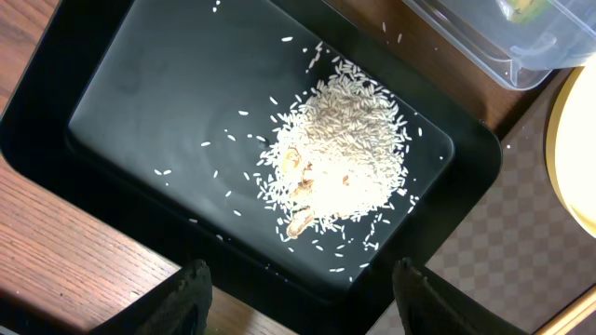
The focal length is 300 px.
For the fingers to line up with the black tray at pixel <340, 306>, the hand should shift 3.3 cm to the right.
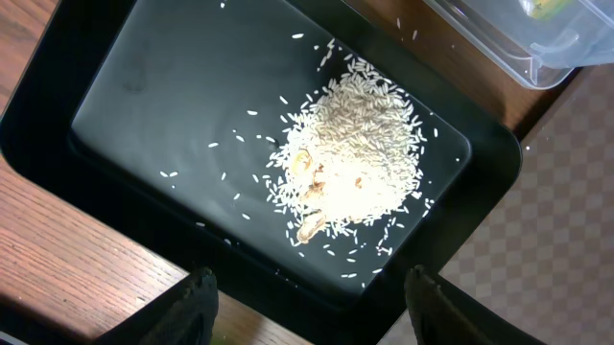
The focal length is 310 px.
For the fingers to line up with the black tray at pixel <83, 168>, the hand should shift 15.7 cm to the left.
